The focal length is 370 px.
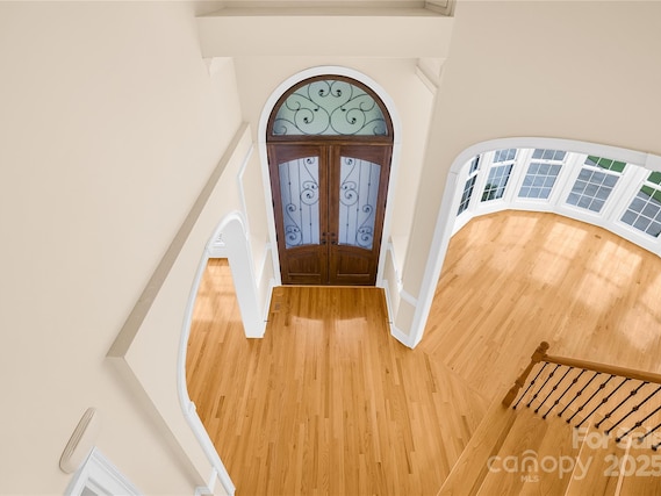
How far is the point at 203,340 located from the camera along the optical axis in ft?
17.4

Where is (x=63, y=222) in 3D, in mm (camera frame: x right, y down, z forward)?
(-1080, -103, 1469)

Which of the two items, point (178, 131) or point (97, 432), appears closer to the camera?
point (97, 432)

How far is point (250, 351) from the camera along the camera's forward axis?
5178mm

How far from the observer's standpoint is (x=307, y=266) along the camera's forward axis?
239 inches

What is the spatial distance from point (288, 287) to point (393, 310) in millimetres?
1809

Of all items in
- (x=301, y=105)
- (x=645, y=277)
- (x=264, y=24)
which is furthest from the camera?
(x=645, y=277)

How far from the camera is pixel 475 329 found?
551cm

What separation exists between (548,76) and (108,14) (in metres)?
2.83

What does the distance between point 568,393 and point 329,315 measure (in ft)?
10.5

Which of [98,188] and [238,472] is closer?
[98,188]

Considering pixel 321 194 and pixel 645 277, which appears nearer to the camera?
pixel 321 194

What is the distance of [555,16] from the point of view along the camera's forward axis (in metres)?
2.54

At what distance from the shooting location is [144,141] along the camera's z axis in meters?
2.09

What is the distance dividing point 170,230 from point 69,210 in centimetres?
92

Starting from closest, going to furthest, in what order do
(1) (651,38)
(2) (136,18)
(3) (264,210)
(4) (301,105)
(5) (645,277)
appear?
(2) (136,18) < (1) (651,38) < (4) (301,105) < (3) (264,210) < (5) (645,277)

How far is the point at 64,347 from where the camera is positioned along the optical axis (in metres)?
1.48

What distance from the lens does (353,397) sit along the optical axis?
465cm

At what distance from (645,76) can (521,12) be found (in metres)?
0.90

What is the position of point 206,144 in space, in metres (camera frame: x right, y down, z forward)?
(-1.06, -0.88, 3.12)

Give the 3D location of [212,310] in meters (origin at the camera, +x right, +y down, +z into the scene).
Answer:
(-1.87, 0.99, 5.78)

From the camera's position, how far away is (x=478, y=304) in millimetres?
5890

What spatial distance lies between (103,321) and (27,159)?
0.79 meters
